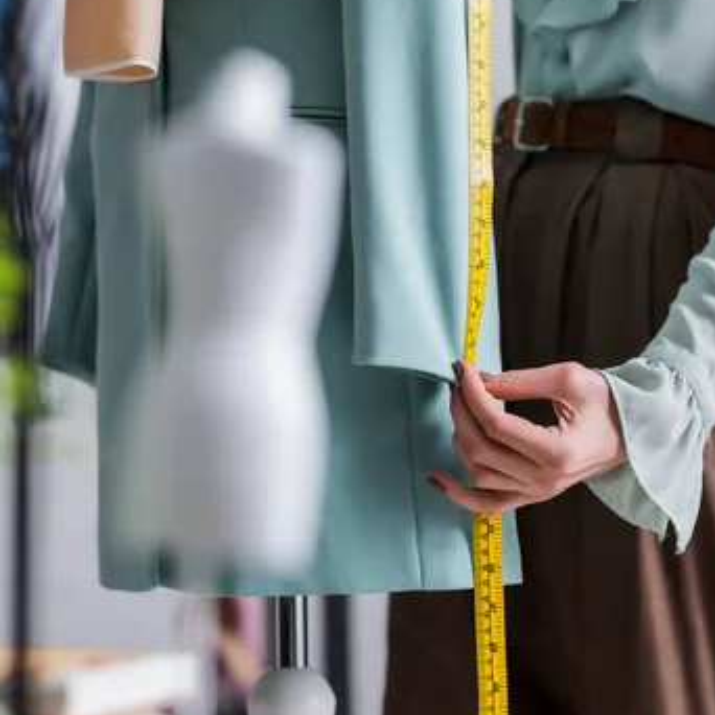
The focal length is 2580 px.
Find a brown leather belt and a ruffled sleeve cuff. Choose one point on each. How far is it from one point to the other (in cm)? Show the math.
Brown leather belt: pixel (619, 132), depth ≈ 220.9 cm
Ruffled sleeve cuff: pixel (655, 450), depth ≈ 194.0 cm
Gap across the image ≈ 27.0 cm
Depth gap = 220.9 - 194.0 = 26.9 cm
Total distance = √(gap across the image² + depth gap²) = √(27.0² + 26.9²) = 38.1 cm
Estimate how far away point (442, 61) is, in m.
1.878
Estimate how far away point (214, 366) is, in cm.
170.4
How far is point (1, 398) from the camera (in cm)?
139.8
